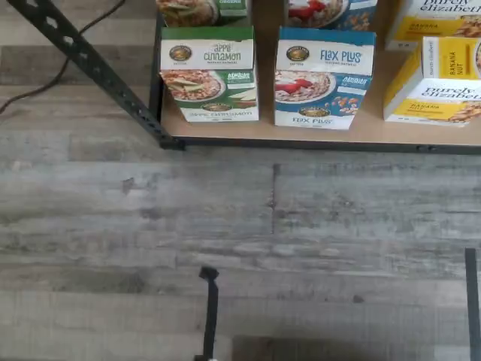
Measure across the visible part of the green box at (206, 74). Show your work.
Physical size ≈ 12.7 cm
Endpoints: (160, 75), (256, 73)
Size in the image = √((256 − 160)² + (75 − 73)²) = 96 px
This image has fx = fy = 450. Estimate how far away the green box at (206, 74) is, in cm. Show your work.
Depth = focal length × physical size ÷ size in the image = 450 × 12.7 ÷ 96 = 59.5 cm
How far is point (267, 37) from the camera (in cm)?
80.6
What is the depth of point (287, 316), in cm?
81.3
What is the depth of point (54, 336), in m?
0.84
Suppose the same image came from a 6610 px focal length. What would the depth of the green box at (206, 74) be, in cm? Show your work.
Depth = focal length × physical size ÷ size in the image = 6610 × 12.7 ÷ 96 = 874.4 cm
